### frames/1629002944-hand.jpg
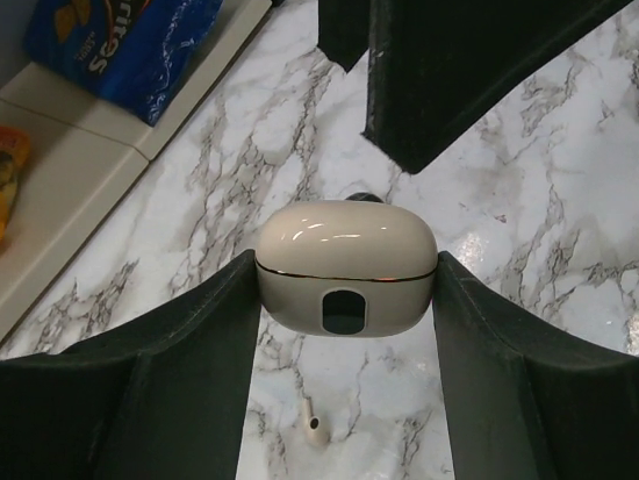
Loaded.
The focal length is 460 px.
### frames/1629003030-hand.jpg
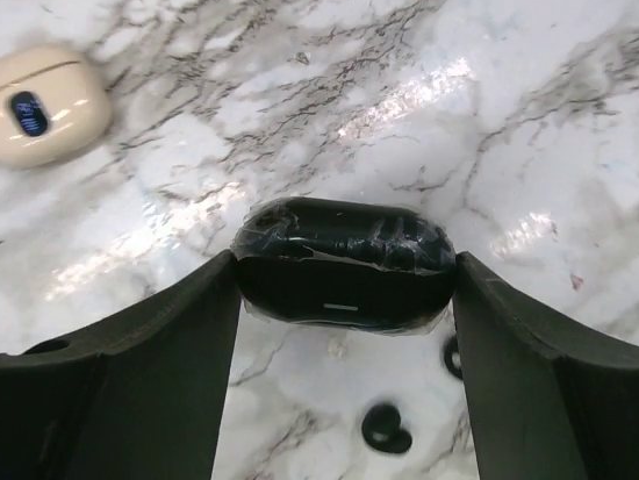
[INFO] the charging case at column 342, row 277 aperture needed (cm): 3.7
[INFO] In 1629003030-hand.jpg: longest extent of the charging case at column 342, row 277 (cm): 6.4
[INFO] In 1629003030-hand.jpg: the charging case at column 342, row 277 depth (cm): 12.7
